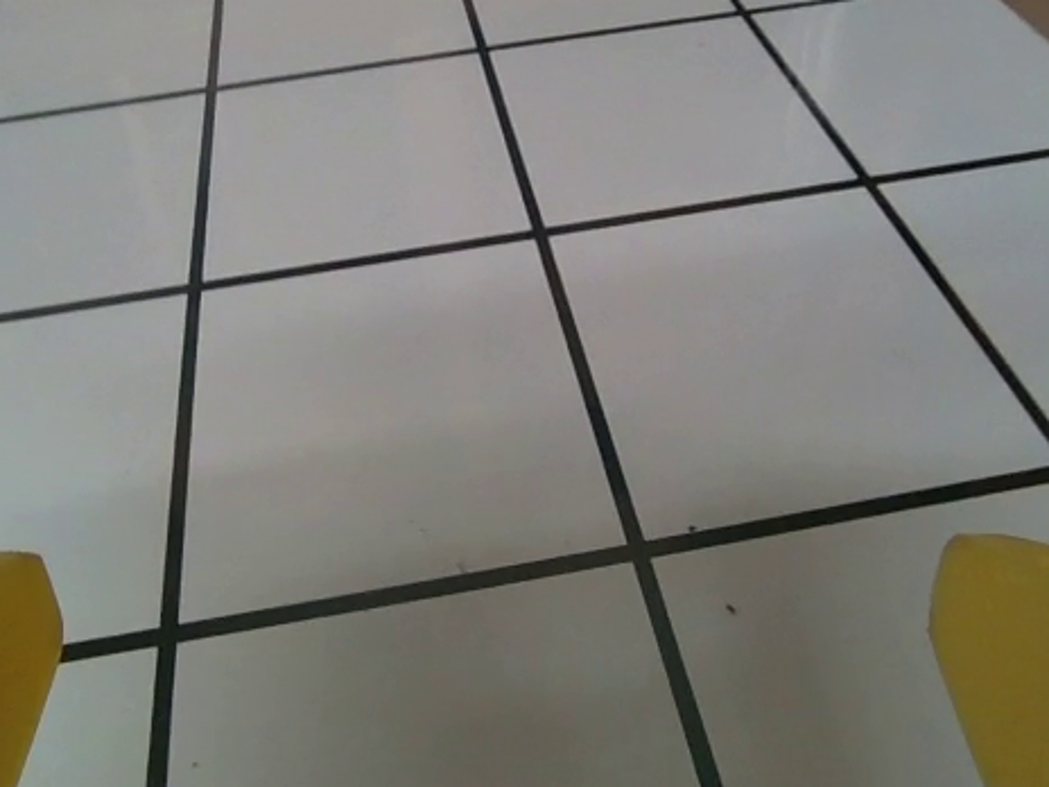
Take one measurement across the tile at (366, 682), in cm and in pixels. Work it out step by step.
Actual size: about 9.6 cm
Edges: (177, 682), (665, 682)
Size in pixels = 665 - 177 = 488 px
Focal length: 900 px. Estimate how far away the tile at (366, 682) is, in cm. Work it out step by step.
Distance from the camera = focal length * actual size / size in pixels = 900 * 9.6 / 488 = 17.7 cm
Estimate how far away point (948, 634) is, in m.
0.090
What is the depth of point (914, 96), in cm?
29.5
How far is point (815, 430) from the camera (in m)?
0.208
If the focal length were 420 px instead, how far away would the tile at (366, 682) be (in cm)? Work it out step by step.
Distance from the camera = focal length * actual size / size in pixels = 420 * 9.6 / 488 = 8.3 cm
